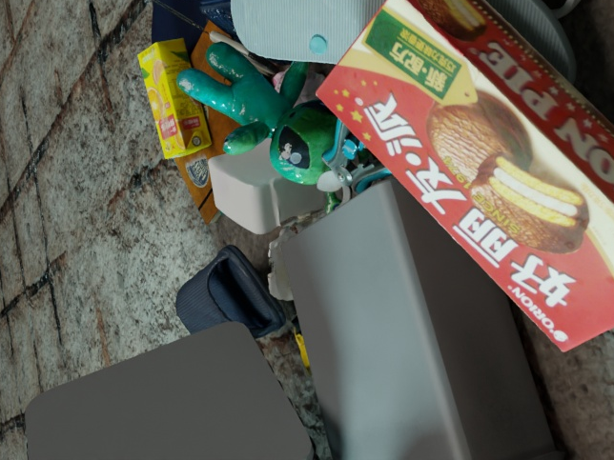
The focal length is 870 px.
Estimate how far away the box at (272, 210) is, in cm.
84.6
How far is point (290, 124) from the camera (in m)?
0.753
